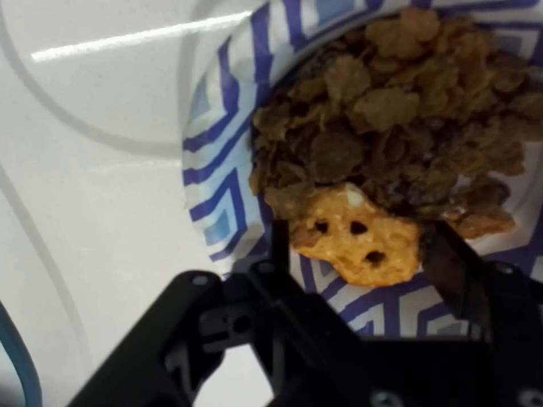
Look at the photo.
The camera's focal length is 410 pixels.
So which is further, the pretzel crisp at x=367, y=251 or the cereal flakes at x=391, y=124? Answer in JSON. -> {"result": "pretzel crisp"}
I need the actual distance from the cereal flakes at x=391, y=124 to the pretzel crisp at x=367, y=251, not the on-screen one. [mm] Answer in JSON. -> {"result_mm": 55}
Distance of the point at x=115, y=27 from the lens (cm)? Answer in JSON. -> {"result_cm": 16.3}
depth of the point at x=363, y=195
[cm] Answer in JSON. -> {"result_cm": 15.5}
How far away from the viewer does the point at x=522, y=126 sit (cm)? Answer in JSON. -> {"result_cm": 13.2}
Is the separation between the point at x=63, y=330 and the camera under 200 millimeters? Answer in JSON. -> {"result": false}
